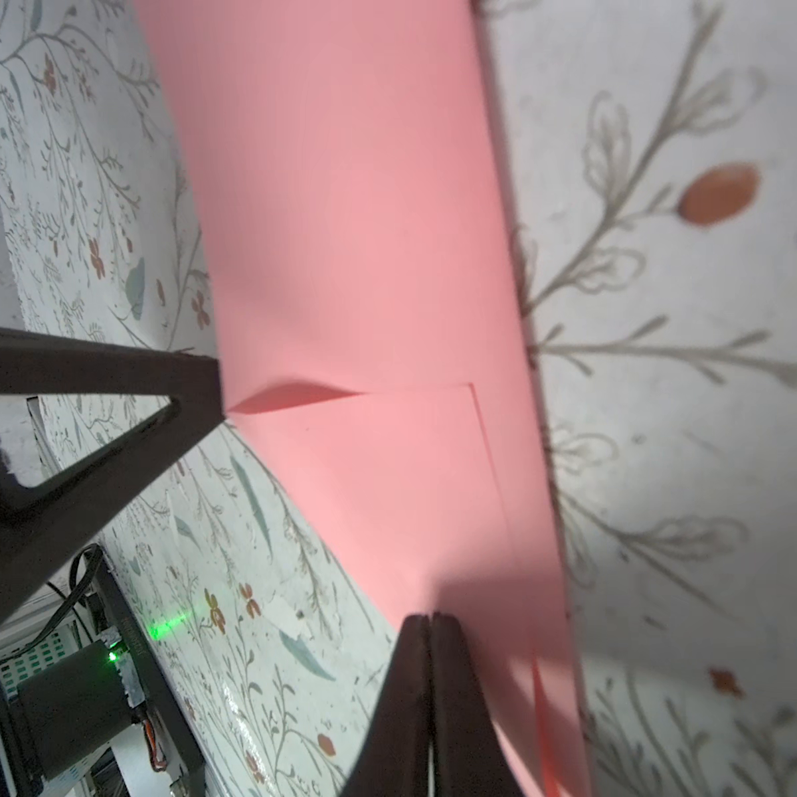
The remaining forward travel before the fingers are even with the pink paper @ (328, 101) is 1.2 inches.
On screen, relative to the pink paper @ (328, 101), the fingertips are lower.
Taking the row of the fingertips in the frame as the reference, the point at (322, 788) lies below it.
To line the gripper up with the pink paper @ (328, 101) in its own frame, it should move 0.7 inches to the left and 3.7 inches up.
